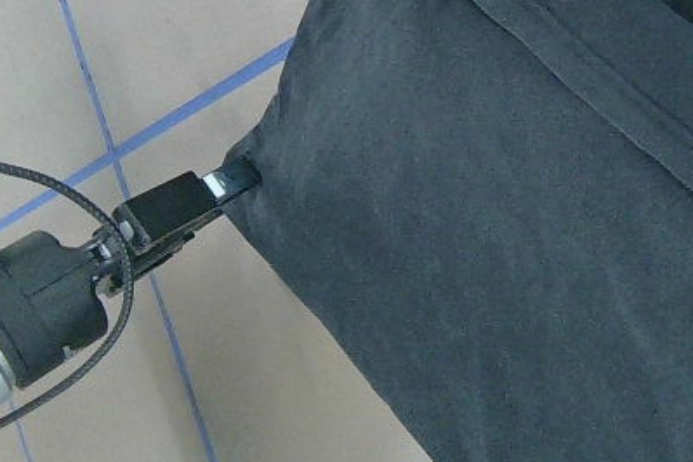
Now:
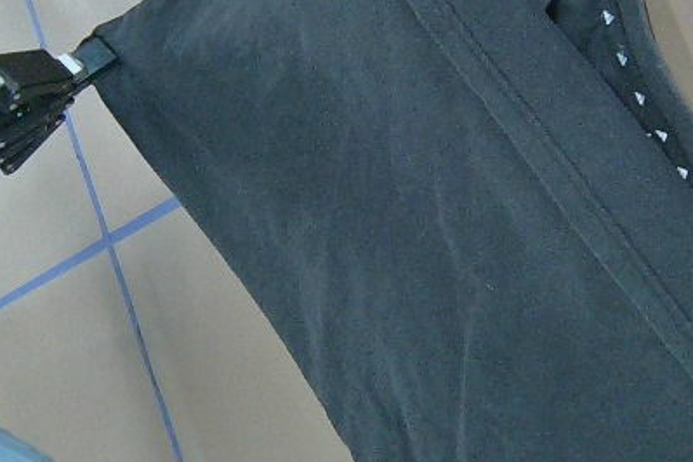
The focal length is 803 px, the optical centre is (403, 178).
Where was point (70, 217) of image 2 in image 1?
[74, 131]
